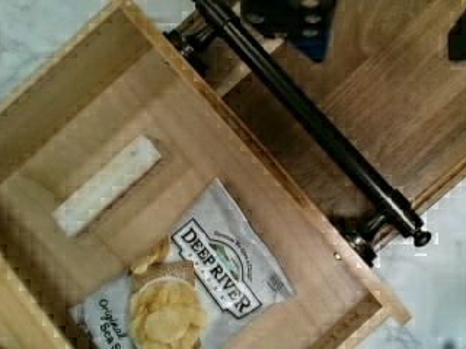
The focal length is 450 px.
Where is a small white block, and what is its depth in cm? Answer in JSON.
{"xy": [108, 185], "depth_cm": 41.8}
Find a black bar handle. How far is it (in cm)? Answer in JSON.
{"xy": [312, 124], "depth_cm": 38.0}
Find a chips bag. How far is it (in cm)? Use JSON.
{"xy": [195, 284], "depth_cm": 39.8}
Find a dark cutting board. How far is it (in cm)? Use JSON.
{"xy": [436, 109], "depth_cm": 43.9}
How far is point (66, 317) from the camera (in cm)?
39.9
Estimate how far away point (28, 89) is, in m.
0.38
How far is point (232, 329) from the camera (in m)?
0.40
